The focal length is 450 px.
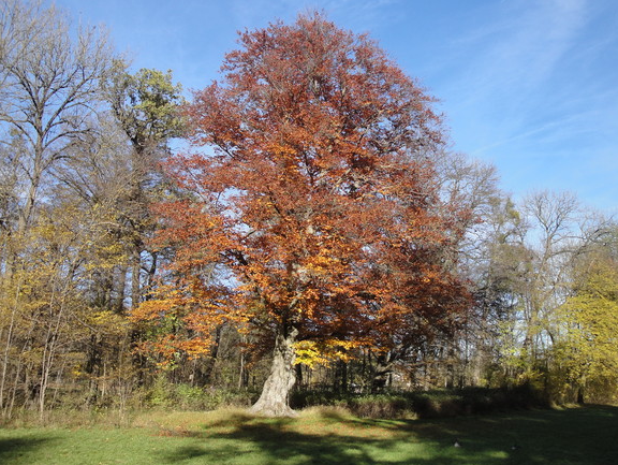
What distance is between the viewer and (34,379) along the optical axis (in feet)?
40.6

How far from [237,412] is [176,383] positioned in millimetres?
6149

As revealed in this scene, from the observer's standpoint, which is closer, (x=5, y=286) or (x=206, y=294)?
(x=5, y=286)

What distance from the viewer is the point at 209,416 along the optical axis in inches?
530

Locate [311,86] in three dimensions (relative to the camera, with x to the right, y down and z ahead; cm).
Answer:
(10, -519, 1599)

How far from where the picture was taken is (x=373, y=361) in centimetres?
2543

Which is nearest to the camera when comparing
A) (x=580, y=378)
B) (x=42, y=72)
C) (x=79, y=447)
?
(x=79, y=447)

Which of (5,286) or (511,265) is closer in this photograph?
(5,286)

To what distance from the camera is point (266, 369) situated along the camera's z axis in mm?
28218

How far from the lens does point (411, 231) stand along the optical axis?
15080 millimetres

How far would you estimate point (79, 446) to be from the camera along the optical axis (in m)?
8.76

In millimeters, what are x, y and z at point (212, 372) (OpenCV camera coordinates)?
(-4752, 6881, 22663)

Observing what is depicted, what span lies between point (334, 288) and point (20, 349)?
879 cm

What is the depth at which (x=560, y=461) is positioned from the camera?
29.0 ft

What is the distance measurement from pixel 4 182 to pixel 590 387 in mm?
33564

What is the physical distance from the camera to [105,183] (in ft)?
60.1

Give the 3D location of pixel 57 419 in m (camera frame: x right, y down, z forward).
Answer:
(-6.22, 4.61, 11.32)

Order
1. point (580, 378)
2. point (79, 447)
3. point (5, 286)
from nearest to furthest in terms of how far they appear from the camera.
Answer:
point (79, 447), point (5, 286), point (580, 378)

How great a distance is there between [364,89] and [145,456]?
1295cm

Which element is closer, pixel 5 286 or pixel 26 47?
pixel 5 286

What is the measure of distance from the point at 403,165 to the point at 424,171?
3.34 ft

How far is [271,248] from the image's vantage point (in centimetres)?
1395

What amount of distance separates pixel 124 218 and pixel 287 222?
9.52m
